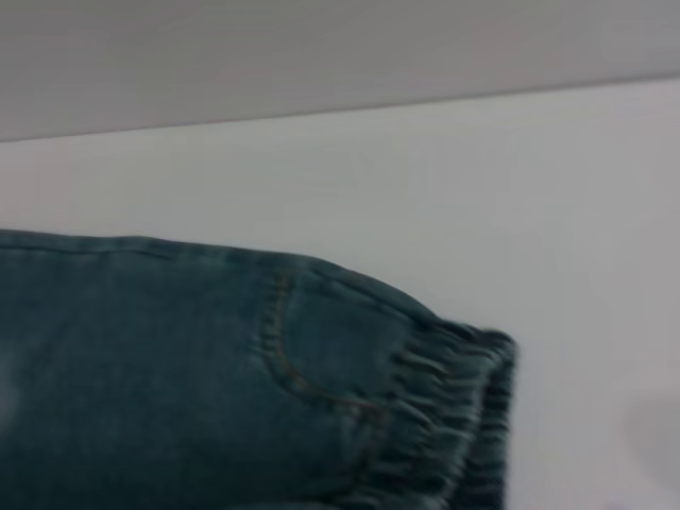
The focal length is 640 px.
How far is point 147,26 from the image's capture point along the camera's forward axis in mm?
389

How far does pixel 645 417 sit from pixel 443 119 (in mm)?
227

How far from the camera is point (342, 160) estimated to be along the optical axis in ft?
1.395

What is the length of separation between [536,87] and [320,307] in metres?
0.216

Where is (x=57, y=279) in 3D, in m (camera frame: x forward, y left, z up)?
(0.399, 0.177, -0.014)

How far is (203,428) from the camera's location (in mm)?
321

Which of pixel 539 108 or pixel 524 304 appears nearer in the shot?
pixel 524 304

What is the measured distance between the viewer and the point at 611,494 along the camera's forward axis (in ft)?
0.908

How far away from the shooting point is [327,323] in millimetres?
337

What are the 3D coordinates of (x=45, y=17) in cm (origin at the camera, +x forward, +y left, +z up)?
(38.5, 17.9, 14.2)

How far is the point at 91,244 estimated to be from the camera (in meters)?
0.410

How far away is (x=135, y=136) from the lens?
18.81 inches

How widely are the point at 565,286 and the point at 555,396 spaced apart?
6.3 cm

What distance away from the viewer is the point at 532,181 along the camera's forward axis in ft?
1.266

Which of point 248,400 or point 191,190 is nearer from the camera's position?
point 248,400

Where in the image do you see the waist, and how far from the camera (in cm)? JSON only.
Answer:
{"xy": [457, 413], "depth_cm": 28.5}

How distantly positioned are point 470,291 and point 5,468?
0.256 m

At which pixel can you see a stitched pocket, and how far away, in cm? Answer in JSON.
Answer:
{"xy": [319, 351], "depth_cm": 33.0}

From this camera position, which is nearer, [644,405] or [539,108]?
[644,405]
